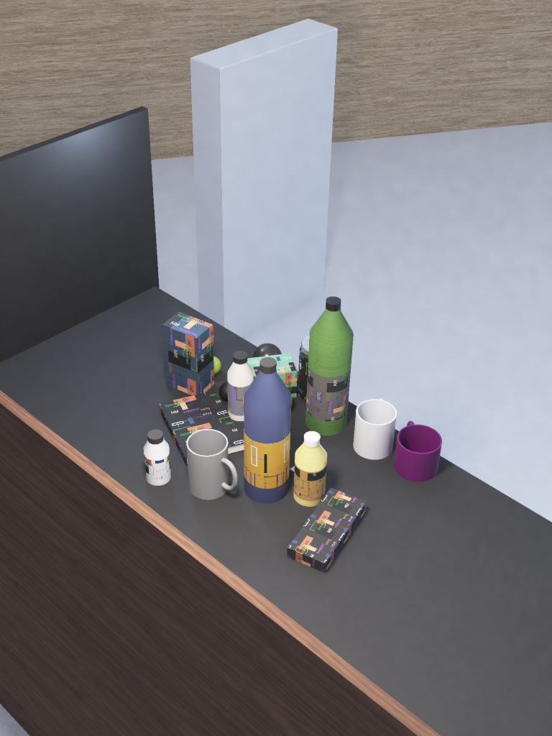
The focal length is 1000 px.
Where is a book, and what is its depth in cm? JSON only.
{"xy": [198, 417], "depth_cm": 212.0}
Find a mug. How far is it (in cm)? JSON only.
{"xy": [209, 468], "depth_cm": 190.7}
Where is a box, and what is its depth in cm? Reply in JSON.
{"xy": [326, 530], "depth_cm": 186.2}
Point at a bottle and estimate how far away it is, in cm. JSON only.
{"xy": [157, 458], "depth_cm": 194.2}
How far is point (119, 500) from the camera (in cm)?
153.5
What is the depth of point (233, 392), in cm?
210.4
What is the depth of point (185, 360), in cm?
216.2
